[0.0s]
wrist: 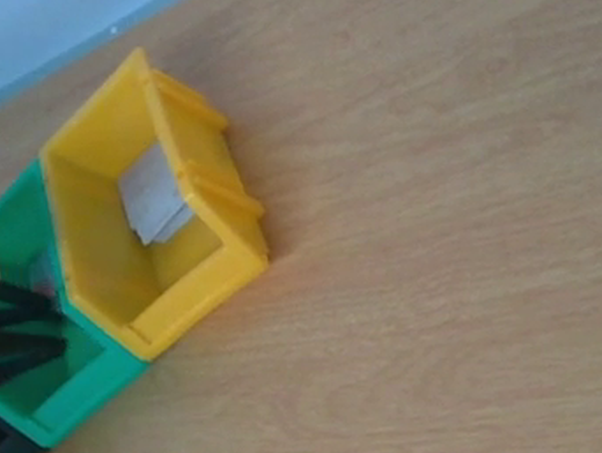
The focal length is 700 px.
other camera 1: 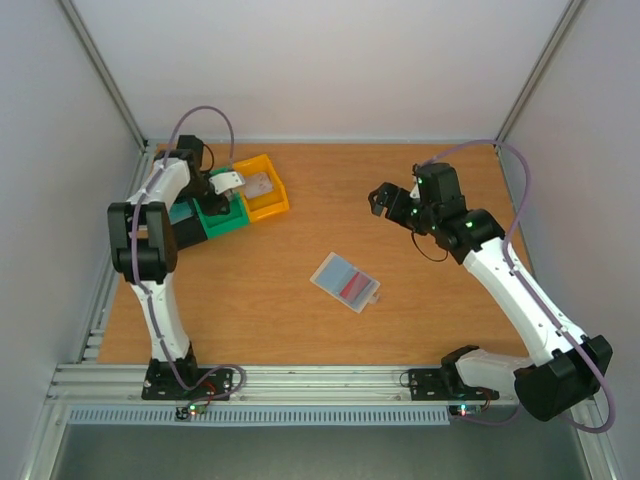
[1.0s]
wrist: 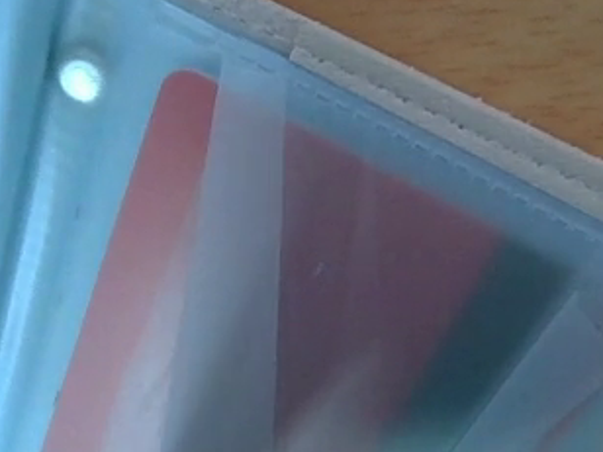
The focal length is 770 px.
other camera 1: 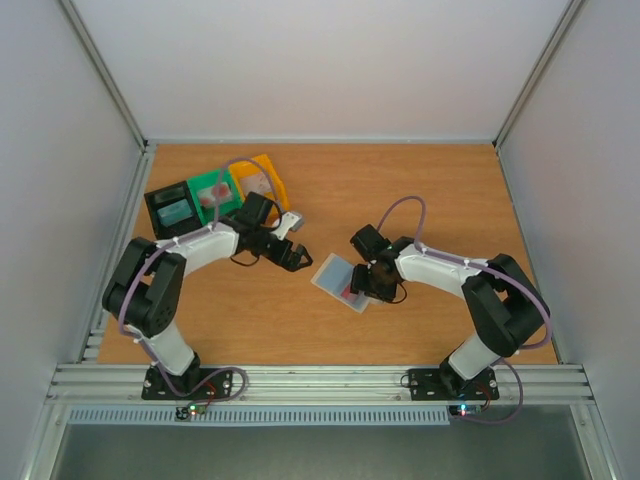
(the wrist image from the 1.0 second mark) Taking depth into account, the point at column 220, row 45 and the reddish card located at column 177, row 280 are 27 millimeters apart.
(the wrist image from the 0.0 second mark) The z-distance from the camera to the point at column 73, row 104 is 696 millimeters.
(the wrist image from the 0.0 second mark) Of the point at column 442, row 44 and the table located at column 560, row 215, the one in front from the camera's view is the table located at column 560, row 215.
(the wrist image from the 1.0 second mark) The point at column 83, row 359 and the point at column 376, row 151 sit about 46 millimeters from each other.
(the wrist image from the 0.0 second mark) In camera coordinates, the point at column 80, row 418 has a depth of 518 millimeters.
